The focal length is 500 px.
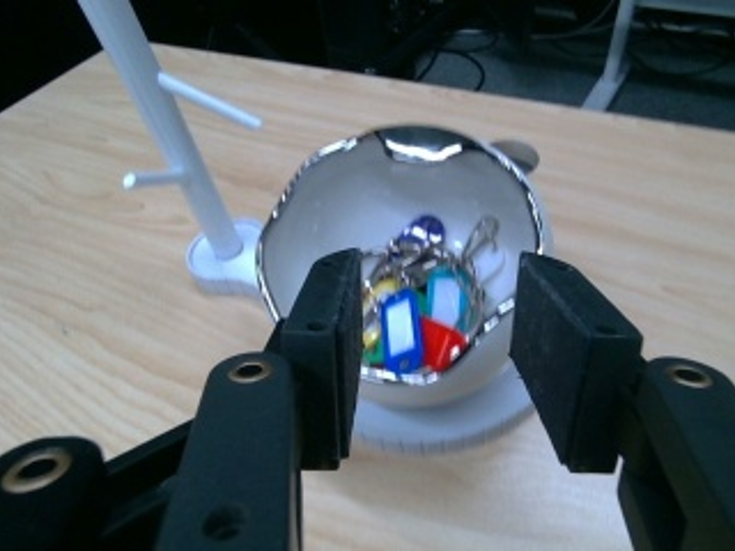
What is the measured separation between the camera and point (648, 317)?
27.4 cm

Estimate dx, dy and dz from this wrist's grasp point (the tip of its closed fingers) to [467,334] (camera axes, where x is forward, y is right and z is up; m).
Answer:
(0.140, 0.035, -0.023)

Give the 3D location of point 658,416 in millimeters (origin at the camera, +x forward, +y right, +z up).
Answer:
(61, 37, -18)

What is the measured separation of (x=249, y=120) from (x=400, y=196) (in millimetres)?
91

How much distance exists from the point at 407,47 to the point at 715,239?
1577 millimetres

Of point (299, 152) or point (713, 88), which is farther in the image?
point (713, 88)

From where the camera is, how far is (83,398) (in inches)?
12.09

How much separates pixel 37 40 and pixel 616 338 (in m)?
1.29

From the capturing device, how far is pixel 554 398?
81 millimetres

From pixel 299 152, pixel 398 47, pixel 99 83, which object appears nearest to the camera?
pixel 299 152

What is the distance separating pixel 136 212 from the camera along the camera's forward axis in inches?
16.49

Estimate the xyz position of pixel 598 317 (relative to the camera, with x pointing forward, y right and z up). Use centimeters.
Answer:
(7.5, 3.6, -0.7)

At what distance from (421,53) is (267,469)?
1.95 m

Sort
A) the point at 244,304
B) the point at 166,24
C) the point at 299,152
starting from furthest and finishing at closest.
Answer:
the point at 166,24 > the point at 299,152 > the point at 244,304

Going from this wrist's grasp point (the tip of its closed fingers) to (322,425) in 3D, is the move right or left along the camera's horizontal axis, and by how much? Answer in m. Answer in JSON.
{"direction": "left", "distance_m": 0.023}

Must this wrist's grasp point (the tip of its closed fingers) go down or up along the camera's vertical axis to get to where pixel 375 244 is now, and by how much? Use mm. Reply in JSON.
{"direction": "up", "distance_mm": 25}

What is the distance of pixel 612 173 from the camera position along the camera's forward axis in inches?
13.95

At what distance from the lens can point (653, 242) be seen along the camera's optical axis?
0.31 metres

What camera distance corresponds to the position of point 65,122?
0.54 m

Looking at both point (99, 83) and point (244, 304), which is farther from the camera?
point (99, 83)

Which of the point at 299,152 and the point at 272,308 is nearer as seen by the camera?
the point at 272,308

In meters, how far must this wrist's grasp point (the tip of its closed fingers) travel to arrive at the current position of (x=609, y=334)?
0.04

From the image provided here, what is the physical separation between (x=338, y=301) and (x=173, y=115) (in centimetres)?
23.0

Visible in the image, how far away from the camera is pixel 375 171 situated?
26.5 cm

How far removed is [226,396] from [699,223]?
34.3 centimetres

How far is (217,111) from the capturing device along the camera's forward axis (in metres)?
0.27

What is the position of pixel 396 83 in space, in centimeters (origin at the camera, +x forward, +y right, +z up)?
(48.2, 2.9, 18.6)
